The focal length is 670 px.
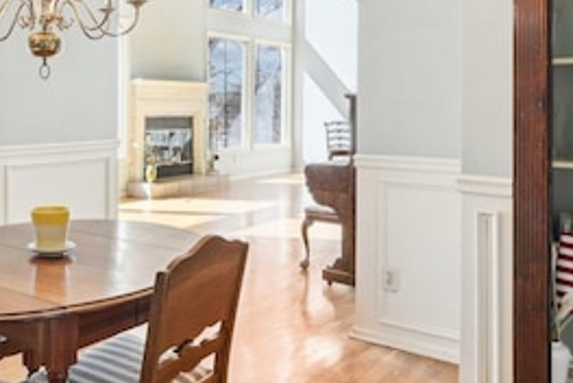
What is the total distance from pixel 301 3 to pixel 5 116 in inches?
336

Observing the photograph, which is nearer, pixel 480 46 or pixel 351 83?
pixel 480 46

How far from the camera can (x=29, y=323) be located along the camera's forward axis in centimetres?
167

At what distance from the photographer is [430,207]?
3.64 m

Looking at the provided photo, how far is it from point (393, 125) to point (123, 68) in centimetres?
534

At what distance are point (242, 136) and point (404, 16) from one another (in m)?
7.33

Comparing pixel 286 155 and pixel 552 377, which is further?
pixel 286 155

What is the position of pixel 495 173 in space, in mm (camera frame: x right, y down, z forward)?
(728, -84, 2697)

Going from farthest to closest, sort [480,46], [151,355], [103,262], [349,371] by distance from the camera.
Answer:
[349,371] > [480,46] > [103,262] > [151,355]

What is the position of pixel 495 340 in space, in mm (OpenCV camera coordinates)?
(714, 518, 2750)

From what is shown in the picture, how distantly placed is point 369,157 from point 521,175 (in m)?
1.22

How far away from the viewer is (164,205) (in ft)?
26.1

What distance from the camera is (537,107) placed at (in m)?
2.54

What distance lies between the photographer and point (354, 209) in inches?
179

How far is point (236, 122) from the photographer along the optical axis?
35.1 feet

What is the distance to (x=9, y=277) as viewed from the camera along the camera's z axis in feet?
6.28

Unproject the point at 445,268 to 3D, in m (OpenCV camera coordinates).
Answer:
(0.74, 0.36, 3.66)

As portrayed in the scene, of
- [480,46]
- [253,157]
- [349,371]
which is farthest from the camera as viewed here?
[253,157]

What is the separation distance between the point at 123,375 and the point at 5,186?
2419 millimetres

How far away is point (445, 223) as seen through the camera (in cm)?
362

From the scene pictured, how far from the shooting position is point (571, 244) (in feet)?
9.10

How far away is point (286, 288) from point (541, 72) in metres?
2.60

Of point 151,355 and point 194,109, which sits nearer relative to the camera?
point 151,355
